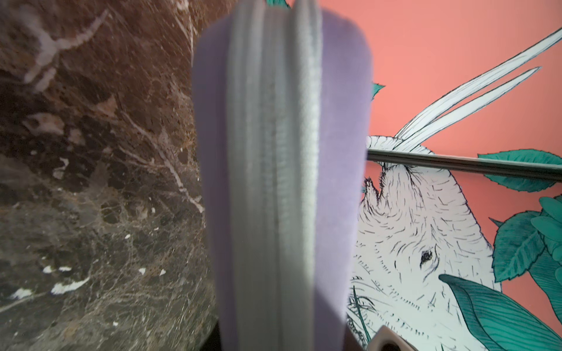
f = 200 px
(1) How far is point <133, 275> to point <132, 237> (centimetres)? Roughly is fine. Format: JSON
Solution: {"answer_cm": 4}
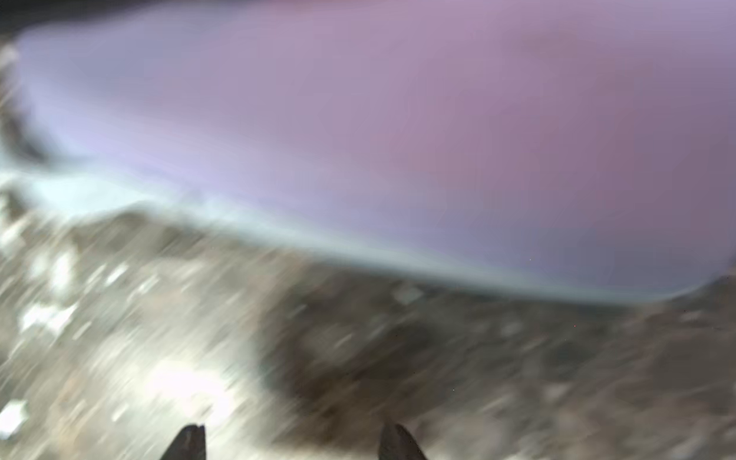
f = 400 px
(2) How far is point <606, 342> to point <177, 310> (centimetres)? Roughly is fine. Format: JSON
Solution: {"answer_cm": 13}
